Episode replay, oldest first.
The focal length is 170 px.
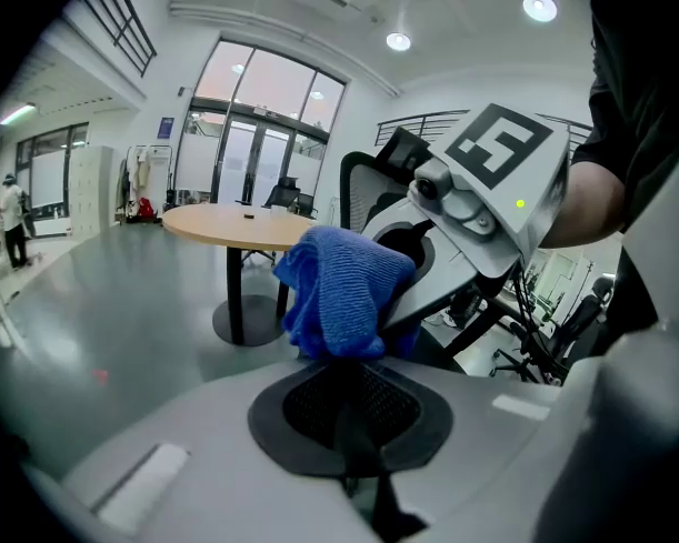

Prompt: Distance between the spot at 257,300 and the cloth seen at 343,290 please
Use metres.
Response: 1.54 m

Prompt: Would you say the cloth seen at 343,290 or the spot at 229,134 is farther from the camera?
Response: the spot at 229,134

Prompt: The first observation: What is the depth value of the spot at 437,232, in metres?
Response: 0.13 m

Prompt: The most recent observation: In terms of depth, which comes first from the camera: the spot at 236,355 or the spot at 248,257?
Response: the spot at 236,355

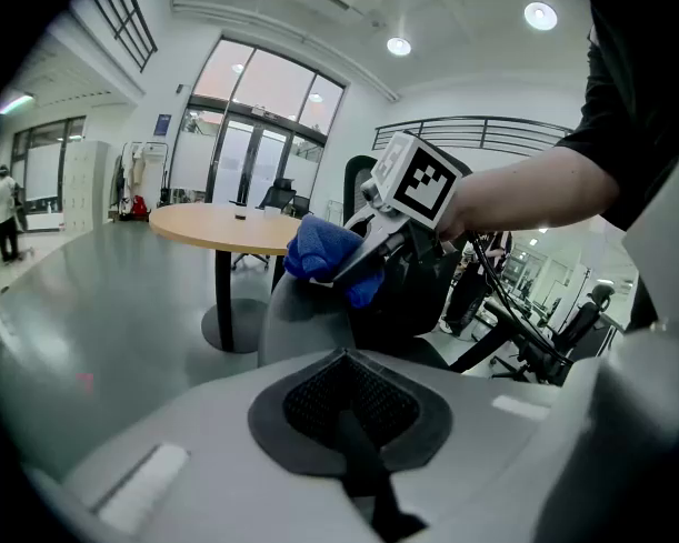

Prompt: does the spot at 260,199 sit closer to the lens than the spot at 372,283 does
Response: no

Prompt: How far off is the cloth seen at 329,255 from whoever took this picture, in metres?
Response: 0.19 m

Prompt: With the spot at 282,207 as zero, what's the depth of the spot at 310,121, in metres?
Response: 1.44 m

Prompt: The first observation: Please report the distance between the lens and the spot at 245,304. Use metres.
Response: 1.32 m

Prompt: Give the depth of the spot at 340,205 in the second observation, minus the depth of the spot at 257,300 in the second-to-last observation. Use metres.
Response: 3.19 m

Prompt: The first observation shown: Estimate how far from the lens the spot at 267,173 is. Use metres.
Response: 3.61 m

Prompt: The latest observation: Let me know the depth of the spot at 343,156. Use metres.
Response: 4.09 m

